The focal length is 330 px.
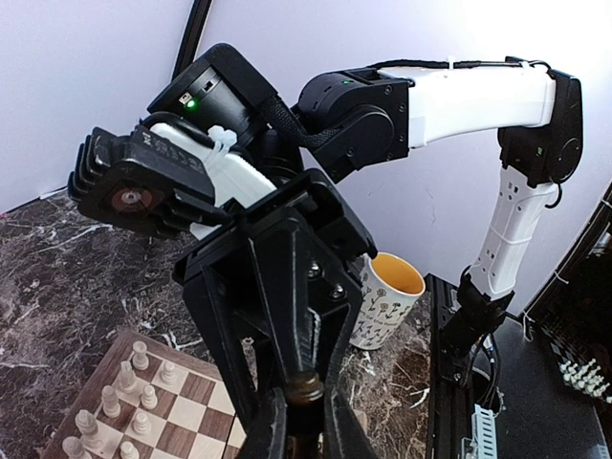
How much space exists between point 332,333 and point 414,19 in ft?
2.08

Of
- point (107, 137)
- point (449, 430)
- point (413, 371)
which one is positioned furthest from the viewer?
point (413, 371)

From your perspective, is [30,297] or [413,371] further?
[413,371]

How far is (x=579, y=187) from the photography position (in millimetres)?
526

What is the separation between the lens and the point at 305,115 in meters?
0.23

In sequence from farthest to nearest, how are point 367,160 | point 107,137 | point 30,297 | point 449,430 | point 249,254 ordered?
point 449,430
point 30,297
point 367,160
point 249,254
point 107,137

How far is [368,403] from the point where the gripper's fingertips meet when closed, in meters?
0.34

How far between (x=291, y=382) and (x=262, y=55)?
0.71 m

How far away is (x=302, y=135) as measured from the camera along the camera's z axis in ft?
0.66

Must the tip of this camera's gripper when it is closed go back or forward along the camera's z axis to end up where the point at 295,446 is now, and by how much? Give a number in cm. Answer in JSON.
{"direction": "back", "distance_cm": 2.9}

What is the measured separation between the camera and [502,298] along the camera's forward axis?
1.334 feet

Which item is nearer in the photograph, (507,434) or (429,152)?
(507,434)

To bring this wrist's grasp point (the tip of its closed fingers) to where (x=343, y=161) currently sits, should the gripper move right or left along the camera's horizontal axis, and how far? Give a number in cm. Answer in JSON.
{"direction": "right", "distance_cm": 2.7}

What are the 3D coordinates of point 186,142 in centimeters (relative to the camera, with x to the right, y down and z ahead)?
(-4.5, -3.6, 12.6)

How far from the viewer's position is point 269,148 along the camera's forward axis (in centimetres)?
20.5

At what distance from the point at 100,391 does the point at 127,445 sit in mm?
73

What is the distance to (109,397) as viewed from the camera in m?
0.21

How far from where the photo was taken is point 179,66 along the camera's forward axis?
26.99 inches

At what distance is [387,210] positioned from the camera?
701 millimetres

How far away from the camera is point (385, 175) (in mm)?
676

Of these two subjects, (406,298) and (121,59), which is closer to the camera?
(406,298)

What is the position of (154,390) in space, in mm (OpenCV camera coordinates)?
(-126, 140, 246)

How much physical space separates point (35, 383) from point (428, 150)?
0.73m

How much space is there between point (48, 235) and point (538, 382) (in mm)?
913

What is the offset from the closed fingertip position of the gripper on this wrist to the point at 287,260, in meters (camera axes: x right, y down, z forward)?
(-0.007, -0.043, 0.033)

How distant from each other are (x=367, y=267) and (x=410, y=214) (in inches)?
12.80

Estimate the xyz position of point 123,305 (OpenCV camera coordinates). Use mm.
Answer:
(-218, 93, 365)
